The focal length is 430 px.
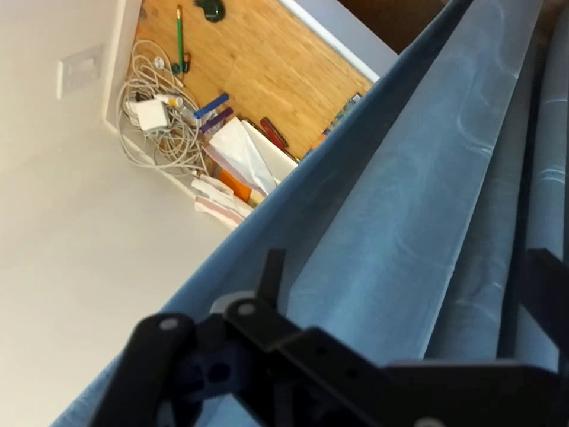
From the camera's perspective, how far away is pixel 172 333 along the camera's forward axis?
0.107 metres

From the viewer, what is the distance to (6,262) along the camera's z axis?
888 mm

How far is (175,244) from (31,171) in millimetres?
344

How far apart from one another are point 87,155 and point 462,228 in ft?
3.250

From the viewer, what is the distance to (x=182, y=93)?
1055 mm

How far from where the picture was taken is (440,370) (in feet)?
0.303

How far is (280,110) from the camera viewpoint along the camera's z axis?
976mm

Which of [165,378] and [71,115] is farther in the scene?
[71,115]

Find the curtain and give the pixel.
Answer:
(408, 213)

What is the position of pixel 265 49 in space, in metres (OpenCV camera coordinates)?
(-0.039, -0.342, 0.916)

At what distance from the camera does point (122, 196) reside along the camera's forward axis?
1087 millimetres

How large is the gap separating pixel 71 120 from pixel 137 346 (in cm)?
106.4

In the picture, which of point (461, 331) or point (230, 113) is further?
point (230, 113)

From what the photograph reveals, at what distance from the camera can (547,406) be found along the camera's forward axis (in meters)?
0.079

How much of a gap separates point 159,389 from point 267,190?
3.215ft

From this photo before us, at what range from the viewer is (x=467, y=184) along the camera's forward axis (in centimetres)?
38.1

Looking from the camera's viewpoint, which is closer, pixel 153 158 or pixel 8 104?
pixel 8 104

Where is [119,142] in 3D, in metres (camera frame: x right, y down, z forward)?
(-0.423, -0.183, 1.166)
